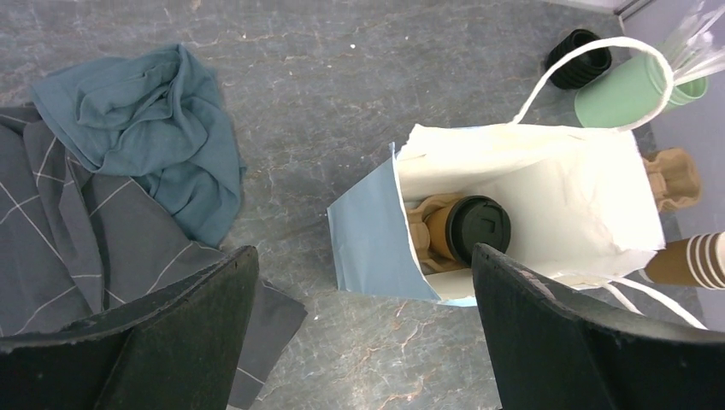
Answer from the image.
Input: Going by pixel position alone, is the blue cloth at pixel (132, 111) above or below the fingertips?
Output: above
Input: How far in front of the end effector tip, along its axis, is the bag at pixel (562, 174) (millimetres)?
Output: approximately 184 mm
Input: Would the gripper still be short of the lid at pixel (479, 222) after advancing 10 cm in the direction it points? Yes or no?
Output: yes
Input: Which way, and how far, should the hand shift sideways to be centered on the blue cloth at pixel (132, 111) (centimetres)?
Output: left: 23.2 cm
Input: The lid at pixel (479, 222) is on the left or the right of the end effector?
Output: right
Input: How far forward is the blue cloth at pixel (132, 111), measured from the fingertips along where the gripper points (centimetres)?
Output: approximately 22.6 cm
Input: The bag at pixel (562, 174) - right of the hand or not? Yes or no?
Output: yes
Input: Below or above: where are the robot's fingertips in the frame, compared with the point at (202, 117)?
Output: below
